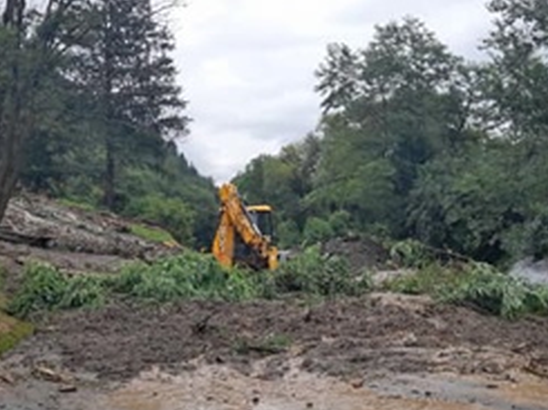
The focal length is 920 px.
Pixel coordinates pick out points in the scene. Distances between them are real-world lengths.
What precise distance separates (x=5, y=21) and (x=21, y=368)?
1999 cm

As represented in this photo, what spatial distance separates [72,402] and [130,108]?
163 ft

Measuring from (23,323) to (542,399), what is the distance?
10.2 meters

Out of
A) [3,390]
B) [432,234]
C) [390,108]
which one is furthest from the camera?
[390,108]

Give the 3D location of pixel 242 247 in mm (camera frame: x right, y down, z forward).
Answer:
(-966, 1361, 29705)

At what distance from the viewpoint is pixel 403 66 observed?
2078 inches

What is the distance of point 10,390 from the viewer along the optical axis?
11890 mm

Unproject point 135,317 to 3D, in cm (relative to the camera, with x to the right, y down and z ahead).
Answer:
(-269, 219, 1840)

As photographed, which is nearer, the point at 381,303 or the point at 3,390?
the point at 3,390

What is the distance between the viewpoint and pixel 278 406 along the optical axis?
1117cm

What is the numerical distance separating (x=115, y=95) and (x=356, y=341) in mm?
46194

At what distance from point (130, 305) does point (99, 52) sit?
4072cm

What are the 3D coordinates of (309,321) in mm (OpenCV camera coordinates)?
(706, 2252, 17856)

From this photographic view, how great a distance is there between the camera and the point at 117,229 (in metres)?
41.7

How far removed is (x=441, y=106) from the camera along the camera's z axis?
52335 millimetres

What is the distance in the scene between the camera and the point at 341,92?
55831 millimetres

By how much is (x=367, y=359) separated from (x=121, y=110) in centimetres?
4725

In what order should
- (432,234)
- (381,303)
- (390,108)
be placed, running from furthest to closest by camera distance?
(390,108)
(432,234)
(381,303)

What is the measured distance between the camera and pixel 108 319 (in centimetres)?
1817

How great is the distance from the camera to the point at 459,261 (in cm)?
3465

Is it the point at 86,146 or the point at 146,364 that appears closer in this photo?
the point at 146,364

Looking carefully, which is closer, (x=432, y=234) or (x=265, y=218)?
(x=265, y=218)

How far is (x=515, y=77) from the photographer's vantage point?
1383 inches
